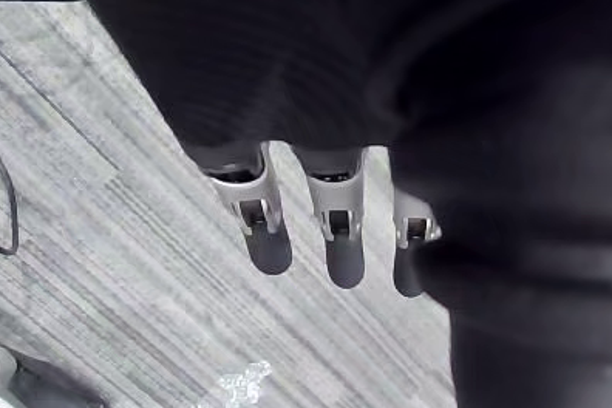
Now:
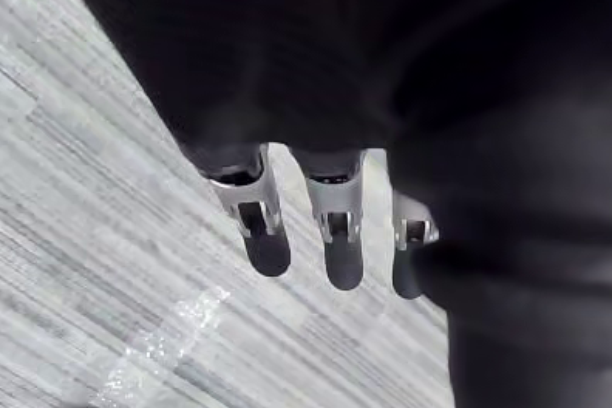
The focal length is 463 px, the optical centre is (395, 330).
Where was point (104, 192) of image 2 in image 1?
[169, 263]
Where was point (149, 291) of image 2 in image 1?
[197, 362]
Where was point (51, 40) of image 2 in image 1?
[139, 112]
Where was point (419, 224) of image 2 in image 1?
on the gripper
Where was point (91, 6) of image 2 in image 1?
on the gripper
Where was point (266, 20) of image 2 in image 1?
on the gripper
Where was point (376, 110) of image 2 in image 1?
on the gripper
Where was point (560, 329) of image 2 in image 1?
on the gripper
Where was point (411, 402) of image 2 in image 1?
out of view
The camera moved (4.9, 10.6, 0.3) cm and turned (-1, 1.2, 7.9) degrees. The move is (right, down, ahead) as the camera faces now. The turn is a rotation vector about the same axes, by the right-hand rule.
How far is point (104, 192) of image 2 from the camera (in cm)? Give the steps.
Match in image 1: (169, 263)
Lens distortion: small
Corrected for the turn = (169, 263) rotated by (1, -1.2, -7.9) degrees = (149, 287)
Parallax in y = 287 - 192 = 95 px
Pixels from centre = 287 - 330 = -43 px
Depth = (focal length · move down - pixels from centre · move ahead) / parallax = (463 · 10.6 - (-43) · 0.3) / 95 = (4907.8 - (-12.9)) / 95 = 4920.7 / 95 = 51.8 cm
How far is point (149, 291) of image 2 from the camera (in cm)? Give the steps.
Match in image 1: (197, 362)
Lens distortion: small
Corrected for the turn = (197, 362) rotated by (1, -1.2, -7.9) degrees = (192, 382)
Parallax in y = 382 - 291 = 91 px
Pixels from centre = 382 - 330 = 52 px
Depth = (focal length · move down - pixels from centre · move ahead) / parallax = (463 · 10.6 - 52 · 0.3) / 91 = (4907.8 - 15.6) / 91 = 4892.2 / 91 = 53.8 cm
